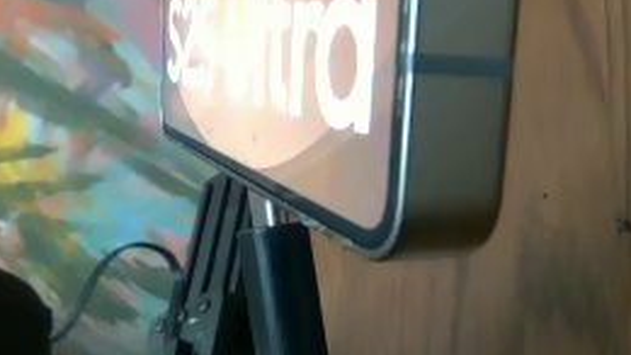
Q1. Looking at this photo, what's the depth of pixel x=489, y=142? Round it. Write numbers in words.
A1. Eight centimetres.

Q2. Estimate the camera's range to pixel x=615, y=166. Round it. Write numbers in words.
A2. Thirty centimetres.

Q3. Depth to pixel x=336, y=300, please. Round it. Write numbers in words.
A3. Thirty-nine centimetres.

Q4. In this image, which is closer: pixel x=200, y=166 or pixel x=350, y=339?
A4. Pixel x=350, y=339.

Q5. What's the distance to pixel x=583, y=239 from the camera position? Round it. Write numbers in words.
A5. Twenty-nine centimetres.

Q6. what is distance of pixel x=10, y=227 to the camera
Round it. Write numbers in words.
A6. One hundred thirty-three centimetres.

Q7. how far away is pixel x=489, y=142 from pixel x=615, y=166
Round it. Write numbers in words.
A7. Twenty-four centimetres.

